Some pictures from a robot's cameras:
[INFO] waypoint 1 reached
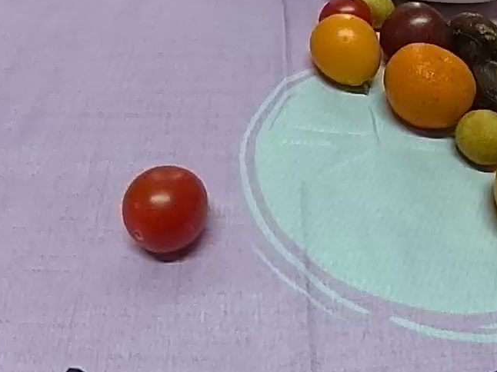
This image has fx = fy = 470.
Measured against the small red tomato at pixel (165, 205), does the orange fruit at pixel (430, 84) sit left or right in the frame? Right.
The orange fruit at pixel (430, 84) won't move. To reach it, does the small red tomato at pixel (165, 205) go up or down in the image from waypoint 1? Up.
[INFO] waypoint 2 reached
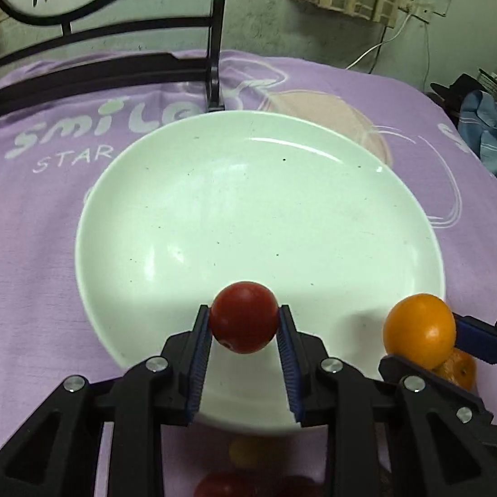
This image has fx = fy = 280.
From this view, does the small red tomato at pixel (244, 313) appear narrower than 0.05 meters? Yes.
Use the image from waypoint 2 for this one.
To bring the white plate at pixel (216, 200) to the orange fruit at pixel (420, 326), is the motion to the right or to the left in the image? Right.
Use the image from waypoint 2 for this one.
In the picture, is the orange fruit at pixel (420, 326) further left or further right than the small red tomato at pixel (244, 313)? Right.
